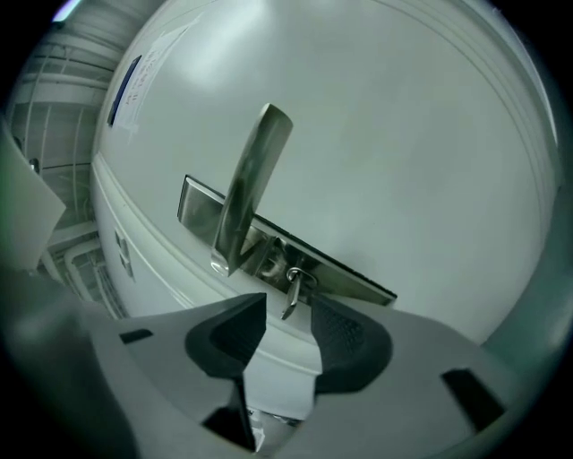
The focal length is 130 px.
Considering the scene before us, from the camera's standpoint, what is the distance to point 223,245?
0.303 feet

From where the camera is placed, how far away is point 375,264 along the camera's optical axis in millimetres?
135

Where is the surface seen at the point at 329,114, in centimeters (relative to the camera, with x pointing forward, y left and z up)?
(10.7, -4.3, 11.3)

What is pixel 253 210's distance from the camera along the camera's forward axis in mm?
97

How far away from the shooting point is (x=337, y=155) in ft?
0.385

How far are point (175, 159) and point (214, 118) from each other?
0.090m

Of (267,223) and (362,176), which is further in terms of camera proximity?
(267,223)

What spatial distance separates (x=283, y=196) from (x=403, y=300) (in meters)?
0.211

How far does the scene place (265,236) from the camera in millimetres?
141

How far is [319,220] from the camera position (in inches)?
5.43

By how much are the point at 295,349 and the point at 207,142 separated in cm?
34.6

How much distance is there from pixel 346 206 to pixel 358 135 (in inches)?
2.83

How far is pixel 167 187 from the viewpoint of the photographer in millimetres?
174

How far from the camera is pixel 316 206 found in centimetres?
13.5

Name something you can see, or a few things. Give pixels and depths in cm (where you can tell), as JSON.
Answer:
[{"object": "small metal key", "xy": [292, 290]}, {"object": "lever handle", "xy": [251, 184], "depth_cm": 8.0}, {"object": "steel lock plate", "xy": [357, 279], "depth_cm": 13.8}]

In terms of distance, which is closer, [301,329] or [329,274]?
[329,274]

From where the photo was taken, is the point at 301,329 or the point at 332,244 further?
the point at 301,329

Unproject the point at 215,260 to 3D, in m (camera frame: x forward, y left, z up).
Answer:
(0.100, 0.058, -0.026)
